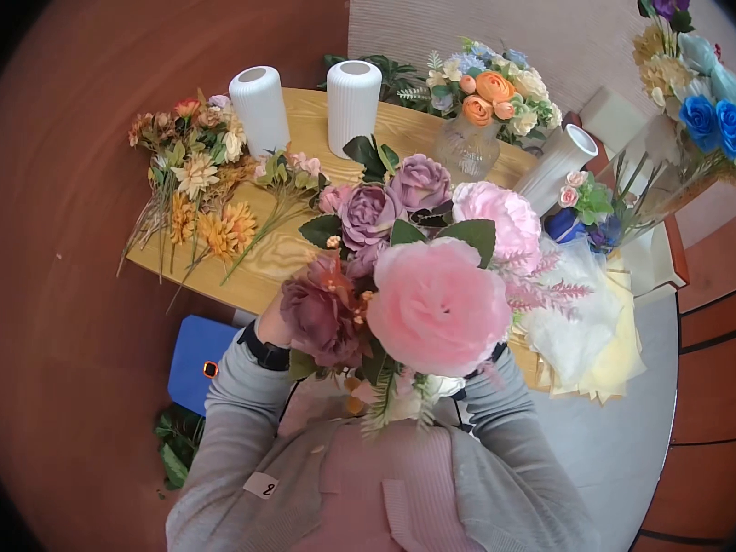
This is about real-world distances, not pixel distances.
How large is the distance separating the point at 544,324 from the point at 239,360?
487 mm

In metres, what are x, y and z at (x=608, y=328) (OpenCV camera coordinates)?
(0.479, 0.105, 0.403)

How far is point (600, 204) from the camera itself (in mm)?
396

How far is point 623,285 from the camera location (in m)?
0.497

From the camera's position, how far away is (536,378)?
429mm

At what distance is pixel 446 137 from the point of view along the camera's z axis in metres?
0.459

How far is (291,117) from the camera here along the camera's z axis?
2.045 ft

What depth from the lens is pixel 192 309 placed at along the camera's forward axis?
71.9 cm

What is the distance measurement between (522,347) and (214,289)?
56.6cm

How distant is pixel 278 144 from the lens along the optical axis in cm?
49.8

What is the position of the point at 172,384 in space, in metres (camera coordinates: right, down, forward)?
(-0.600, 0.323, 0.658)

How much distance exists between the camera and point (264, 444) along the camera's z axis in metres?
0.256

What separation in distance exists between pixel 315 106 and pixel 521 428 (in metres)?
0.788

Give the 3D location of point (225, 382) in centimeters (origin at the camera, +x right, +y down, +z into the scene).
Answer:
(-17.9, 13.0, 30.0)

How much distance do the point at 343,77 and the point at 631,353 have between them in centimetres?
86.8

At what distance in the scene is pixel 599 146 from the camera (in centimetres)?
107.5

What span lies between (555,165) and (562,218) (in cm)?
13.7

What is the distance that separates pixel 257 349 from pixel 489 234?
26.6 centimetres
